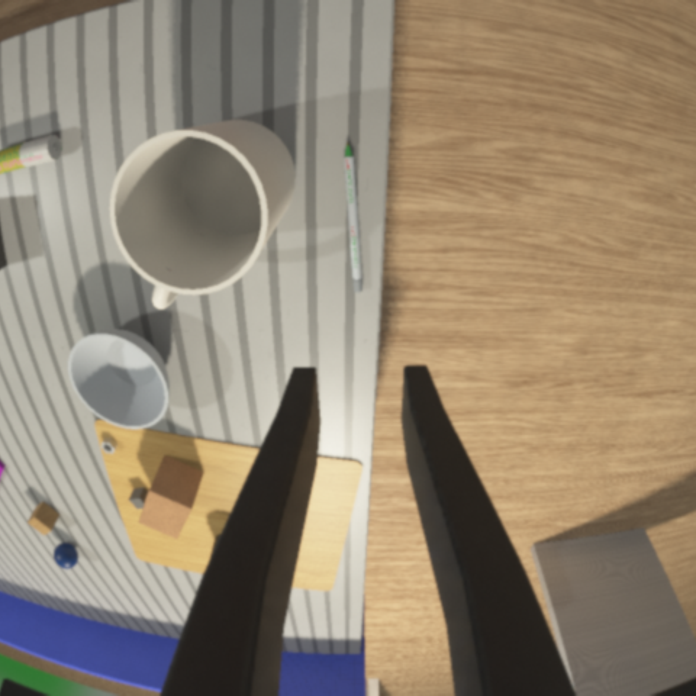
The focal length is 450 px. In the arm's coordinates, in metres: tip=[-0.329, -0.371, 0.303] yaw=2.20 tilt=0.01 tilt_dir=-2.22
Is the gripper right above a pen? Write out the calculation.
Pen: pixel (353, 219)
Spot straight below the gripper: (358, 215)
Gap right in the picture ≈ -0.004 m
Gap up in the picture ≈ -0.002 m
Picture right, in the arm's axes = (cos(yaw), sin(yaw)) = (cos(2.20), sin(2.20)) = (-0.589, 0.808)
Picture up, in the arm's axes = (-sin(yaw), cos(yaw)) = (-0.808, -0.589)
Move = gap right × picture right + gap up × picture up = -0.004 × (-0.589, 0.808) + (-0.002) × (-0.808, -0.589) = (0.004, -0.002) m
Target = tip + move = (-0.329, -0.371) + (0.004, -0.002) = (-0.325, -0.373) m
Length of the move = √(0.004² + (-0.002)²) = 0.004 m
Lined up (within 0.02 m)? 0.004 < 0.02, so yes
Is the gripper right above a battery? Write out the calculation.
Battery: pixel (26, 154)
Spot straight below the gripper: (358, 215)
Gap right in the picture ≈ -0.262 m
Gap up in the picture ≈ 0.080 m
Picture right, in the arm's axes = (cos(yaw), sin(yaw)) = (cos(2.20), sin(2.20)) = (-0.589, 0.808)
Picture up, in the arm's axes = (-sin(yaw), cos(yaw)) = (-0.808, -0.589)
Move = gap right × picture right + gap up × picture up = -0.262 × (-0.589, 0.808) + 0.080 × (-0.808, -0.589) = (0.090, -0.259) m
Target = tip + move = (-0.329, -0.371) + (0.090, -0.259) = (-0.239, -0.630) m
Length of the move = √(0.090² + (-0.259)²) = 0.274 m
Lined up (within 0.02 m)? 0.274 ≥ 0.02, so no
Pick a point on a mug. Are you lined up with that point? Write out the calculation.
Mug: pixel (200, 205)
Spot straight below the gripper: (358, 215)
Gap right in the picture ≈ -0.118 m
Gap up in the picture ≈ 0.014 m
Picture right, in the arm's axes = (cos(yaw), sin(yaw)) = (cos(2.20), sin(2.20)) = (-0.589, 0.808)
Picture up, in the arm's axes = (-sin(yaw), cos(yaw)) = (-0.808, -0.589)
Move = gap right × picture right + gap up × picture up = -0.118 × (-0.589, 0.808) + 0.014 × (-0.808, -0.589) = (0.058, -0.104) m
Target = tip + move = (-0.329, -0.371) + (0.058, -0.104) = (-0.271, -0.475) m
Length of the move = √(0.058² + (-0.104)²) = 0.119 m
Lined up (within 0.02 m)? 0.119 ≥ 0.02, so no
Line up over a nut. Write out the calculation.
Nut: pixel (109, 445)
Spot straight below the gripper: (358, 215)
Gap right in the picture ≈ -0.275 m
Gap up in the picture ≈ -0.229 m
Picture right, in the arm's axes = (cos(yaw), sin(yaw)) = (cos(2.20), sin(2.20)) = (-0.589, 0.808)
Picture up, in the arm's axes = (-sin(yaw), cos(yaw)) = (-0.808, -0.589)
Move = gap right × picture right + gap up × picture up = -0.275 × (-0.589, 0.808) + (-0.229) × (-0.808, -0.589) = (0.347, -0.087) m
Target = tip + move = (-0.329, -0.371) + (0.347, -0.087) = (0.018, -0.458) m
Length of the move = √(0.347² + (-0.087)²) = 0.358 m
Lined up already (within 0.02 m)? 0.358 ≥ 0.02, so no
